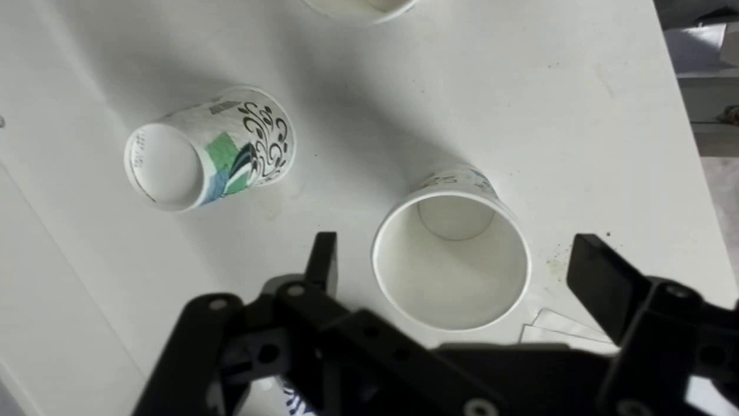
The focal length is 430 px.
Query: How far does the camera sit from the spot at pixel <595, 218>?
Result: Roughly 33.9 centimeters from the viewpoint.
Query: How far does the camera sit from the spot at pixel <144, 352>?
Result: Roughly 49.8 centimeters from the viewpoint.
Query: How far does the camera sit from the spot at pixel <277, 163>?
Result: Roughly 35.7 centimeters from the viewpoint.
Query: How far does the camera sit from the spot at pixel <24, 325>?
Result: Roughly 41.9 centimeters from the viewpoint.
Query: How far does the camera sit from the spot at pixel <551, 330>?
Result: Roughly 37.8 centimeters from the viewpoint.
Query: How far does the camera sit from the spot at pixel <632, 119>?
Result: Roughly 31.1 centimeters from the viewpoint.
